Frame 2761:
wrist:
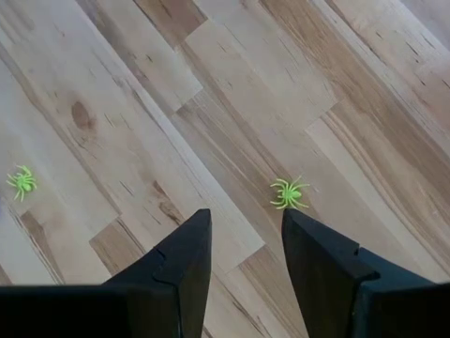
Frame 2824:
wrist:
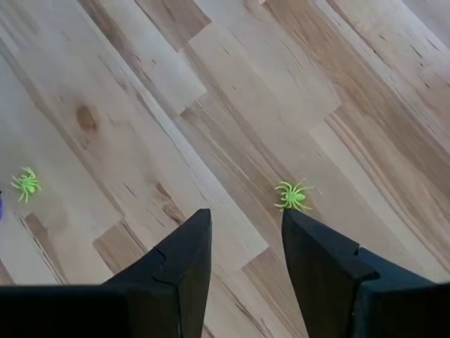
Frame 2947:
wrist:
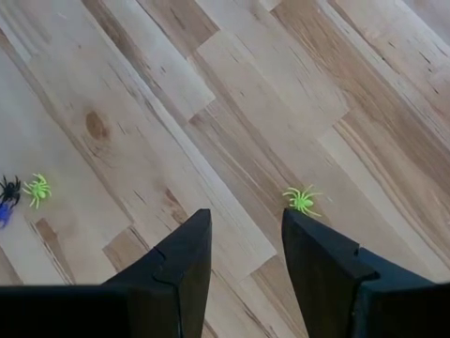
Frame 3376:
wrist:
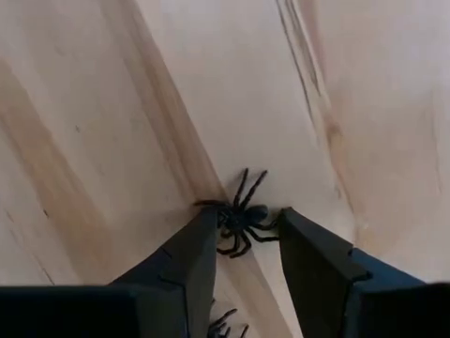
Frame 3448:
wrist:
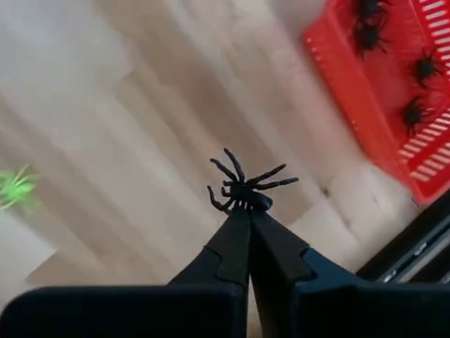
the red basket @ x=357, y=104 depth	21 cm
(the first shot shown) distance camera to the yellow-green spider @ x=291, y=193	27 cm
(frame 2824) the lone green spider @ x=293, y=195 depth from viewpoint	27 cm
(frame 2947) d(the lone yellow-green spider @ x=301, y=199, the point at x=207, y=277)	19 cm
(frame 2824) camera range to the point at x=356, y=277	6 cm
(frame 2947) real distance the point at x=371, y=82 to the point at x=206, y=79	15 cm
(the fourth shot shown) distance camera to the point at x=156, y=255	7 cm
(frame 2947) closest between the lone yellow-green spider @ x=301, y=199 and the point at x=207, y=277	the point at x=207, y=277
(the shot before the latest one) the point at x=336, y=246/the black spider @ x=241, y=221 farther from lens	the black spider @ x=241, y=221
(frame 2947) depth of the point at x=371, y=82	27 cm
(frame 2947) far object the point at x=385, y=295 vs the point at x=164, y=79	the point at x=164, y=79
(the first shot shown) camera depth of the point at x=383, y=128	26 cm
